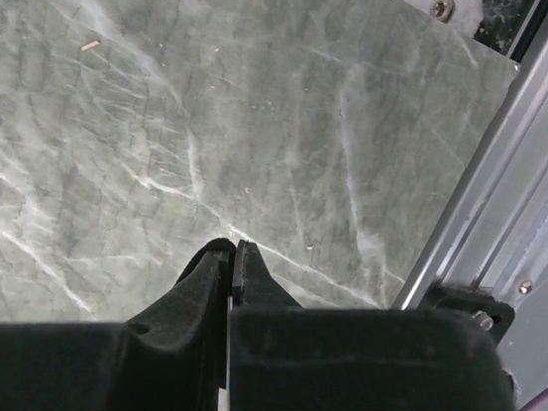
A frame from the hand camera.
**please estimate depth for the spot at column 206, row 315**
About 3.4 in

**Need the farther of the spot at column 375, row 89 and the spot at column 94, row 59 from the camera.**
The spot at column 375, row 89

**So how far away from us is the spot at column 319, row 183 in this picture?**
About 8.0 in

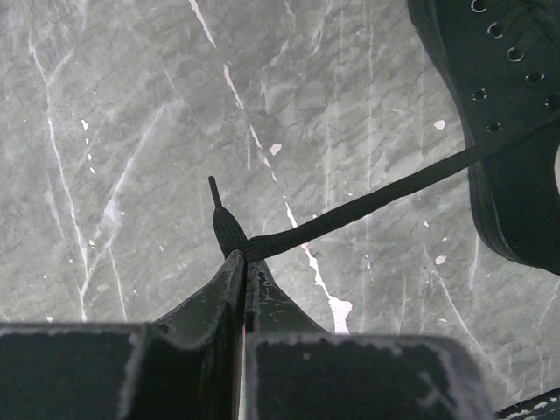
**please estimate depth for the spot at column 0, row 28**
About 9.3 in

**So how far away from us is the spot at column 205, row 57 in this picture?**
About 9.6 in

